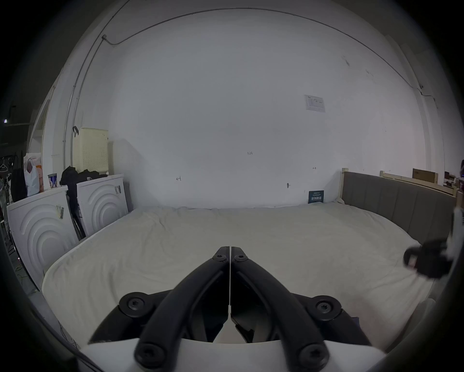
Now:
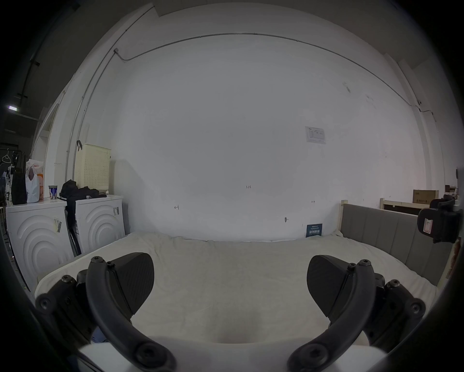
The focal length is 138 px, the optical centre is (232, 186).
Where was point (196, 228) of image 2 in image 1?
[199, 198]
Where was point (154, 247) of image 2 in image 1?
[159, 218]
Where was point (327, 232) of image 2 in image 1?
[329, 199]
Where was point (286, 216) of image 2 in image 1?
[287, 181]
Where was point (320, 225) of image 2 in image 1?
[322, 192]
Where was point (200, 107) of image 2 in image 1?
[197, 78]
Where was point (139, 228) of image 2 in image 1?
[141, 203]
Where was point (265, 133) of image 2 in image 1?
[264, 101]
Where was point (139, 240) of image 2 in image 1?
[143, 214]
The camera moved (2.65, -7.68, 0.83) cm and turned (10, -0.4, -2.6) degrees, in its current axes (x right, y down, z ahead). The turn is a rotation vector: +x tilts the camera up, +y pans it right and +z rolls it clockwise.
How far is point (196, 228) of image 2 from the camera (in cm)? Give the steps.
Same point in image 1: (199, 198)
Lens distortion: small
Without the rotation = (199, 198) rotated by (-10, 0.4, 2.6) degrees = (198, 221)
Disparity in y = 221 − 228 = -7 px, too small to triangulate
Depth by eye ≈ 118.0 cm
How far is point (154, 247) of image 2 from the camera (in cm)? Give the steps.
Same point in image 1: (159, 218)
Lens distortion: too large to triangulate
Depth by eye ≈ 83.5 cm
